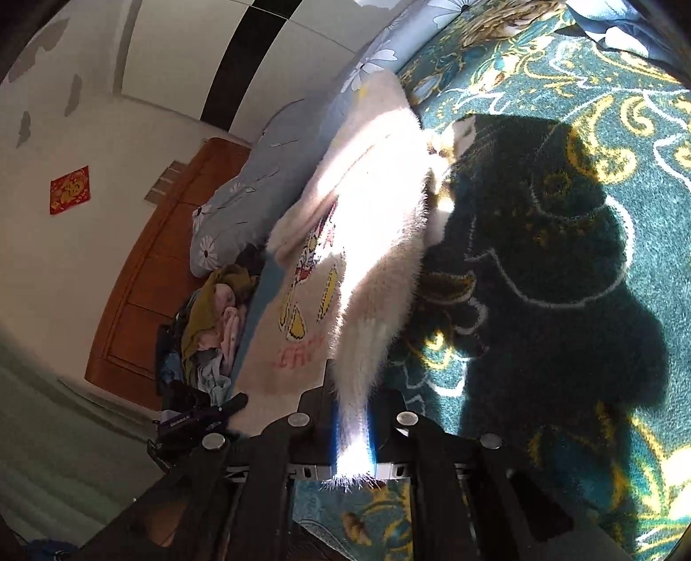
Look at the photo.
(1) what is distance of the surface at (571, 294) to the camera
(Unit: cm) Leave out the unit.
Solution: 7.8
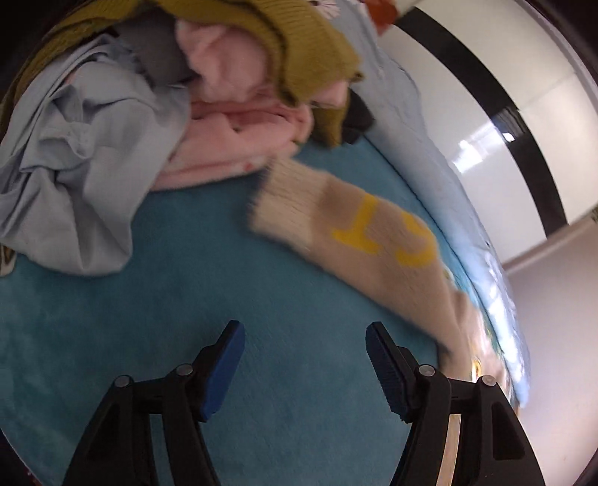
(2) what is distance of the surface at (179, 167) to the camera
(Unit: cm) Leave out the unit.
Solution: 11.4
